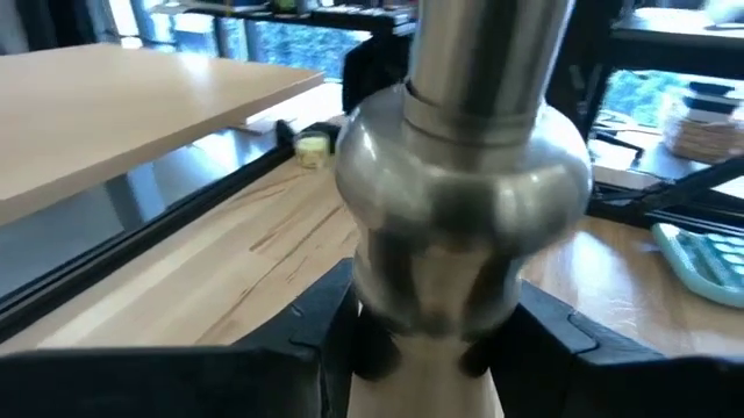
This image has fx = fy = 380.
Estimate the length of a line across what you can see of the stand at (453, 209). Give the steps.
Actual size ≈ 3.9 cm
Opposite edges: (349, 209), (584, 209)
Apparent size = 584 − 349 = 235 px
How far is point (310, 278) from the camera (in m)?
0.405
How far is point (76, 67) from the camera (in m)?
0.830
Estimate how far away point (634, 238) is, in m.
0.495
